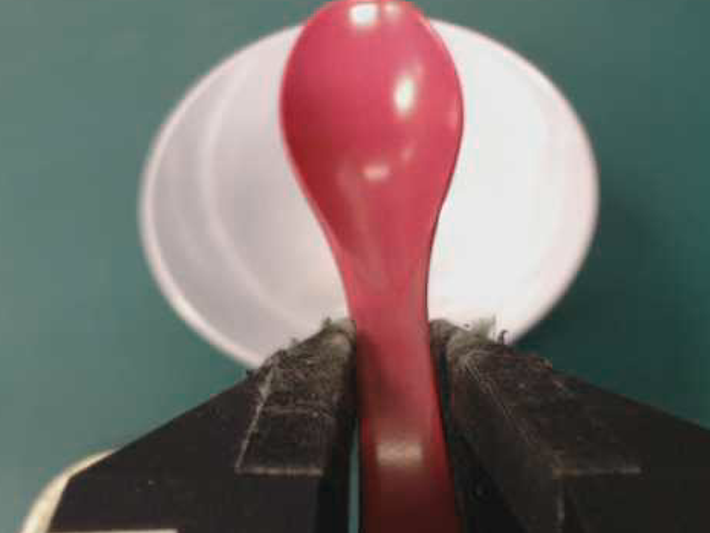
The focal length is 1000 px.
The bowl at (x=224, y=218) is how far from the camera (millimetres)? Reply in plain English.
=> Approximately 369 millimetres.
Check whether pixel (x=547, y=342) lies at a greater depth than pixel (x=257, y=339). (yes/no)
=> Yes
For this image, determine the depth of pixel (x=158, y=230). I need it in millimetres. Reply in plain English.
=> 333 millimetres, roughly.
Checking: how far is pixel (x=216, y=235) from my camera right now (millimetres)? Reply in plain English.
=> It's about 363 millimetres away.
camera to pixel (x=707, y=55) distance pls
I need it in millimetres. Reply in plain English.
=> Approximately 439 millimetres.
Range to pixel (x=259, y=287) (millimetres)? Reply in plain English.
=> Estimated at 365 millimetres.
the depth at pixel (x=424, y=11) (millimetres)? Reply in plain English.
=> I'd say 461 millimetres.
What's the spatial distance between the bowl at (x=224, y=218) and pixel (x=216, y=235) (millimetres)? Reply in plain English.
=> Just about 9 millimetres.
